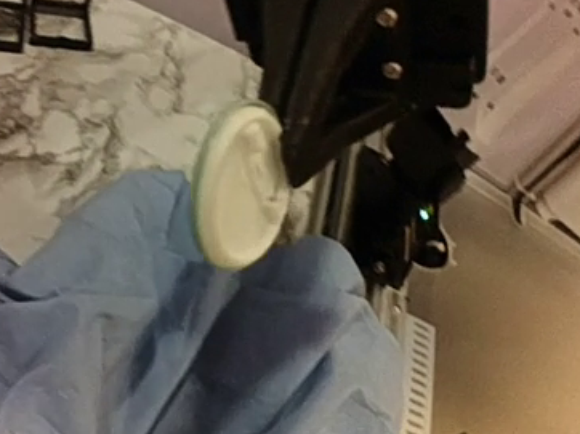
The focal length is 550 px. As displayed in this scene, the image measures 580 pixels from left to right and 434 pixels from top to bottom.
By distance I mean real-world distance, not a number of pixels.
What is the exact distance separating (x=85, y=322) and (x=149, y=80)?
1.245ft

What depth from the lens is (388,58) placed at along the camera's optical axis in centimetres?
17.6

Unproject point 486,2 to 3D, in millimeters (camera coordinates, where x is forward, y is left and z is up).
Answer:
(173, -70, 73)

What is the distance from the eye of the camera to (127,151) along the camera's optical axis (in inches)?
18.67

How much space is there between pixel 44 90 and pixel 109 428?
32.6 cm

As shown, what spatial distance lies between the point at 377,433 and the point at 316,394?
81 millimetres

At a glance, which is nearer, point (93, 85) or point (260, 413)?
point (260, 413)

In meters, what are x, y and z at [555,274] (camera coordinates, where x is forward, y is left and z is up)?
(0.738, -0.390, -0.086)

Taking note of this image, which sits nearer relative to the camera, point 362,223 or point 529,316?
point 362,223

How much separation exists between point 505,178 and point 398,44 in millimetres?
689

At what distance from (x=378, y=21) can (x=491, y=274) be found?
553mm

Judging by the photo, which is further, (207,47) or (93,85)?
(207,47)

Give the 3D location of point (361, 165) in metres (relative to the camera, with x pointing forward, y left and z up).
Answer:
(0.612, -0.081, 0.057)

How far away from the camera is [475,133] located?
1.599 feet

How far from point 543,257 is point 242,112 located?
2.430 ft

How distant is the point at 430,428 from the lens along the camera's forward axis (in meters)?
0.465

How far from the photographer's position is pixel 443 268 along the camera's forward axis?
2.004 feet

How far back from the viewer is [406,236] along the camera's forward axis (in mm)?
596

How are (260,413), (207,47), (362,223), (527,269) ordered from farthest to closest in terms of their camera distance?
(527,269)
(207,47)
(362,223)
(260,413)

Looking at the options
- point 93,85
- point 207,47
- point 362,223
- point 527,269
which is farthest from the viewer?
point 527,269

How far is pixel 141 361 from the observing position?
334 millimetres

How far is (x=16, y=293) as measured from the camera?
0.808ft

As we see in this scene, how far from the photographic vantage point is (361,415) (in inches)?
15.32
